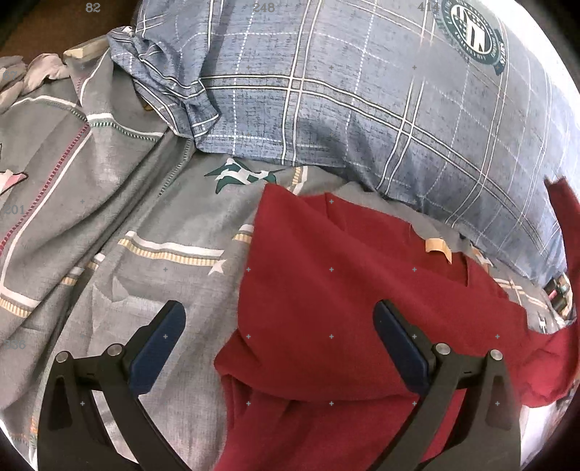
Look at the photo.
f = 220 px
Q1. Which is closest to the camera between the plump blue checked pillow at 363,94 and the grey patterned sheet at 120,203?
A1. That would be the grey patterned sheet.

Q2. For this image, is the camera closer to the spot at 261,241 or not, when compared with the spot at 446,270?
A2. yes

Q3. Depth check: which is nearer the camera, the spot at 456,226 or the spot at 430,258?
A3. the spot at 430,258

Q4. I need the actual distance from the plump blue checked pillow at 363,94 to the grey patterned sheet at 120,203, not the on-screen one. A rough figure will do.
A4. roughly 11 inches

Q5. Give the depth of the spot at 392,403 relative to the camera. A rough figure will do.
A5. 4 inches from the camera.

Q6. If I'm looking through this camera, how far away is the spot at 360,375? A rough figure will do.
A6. Roughly 4 inches.

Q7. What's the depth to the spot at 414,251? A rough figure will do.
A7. The camera is 8 inches from the spot at 414,251.

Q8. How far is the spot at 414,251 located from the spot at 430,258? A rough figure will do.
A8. Around 1 inch, point to point.

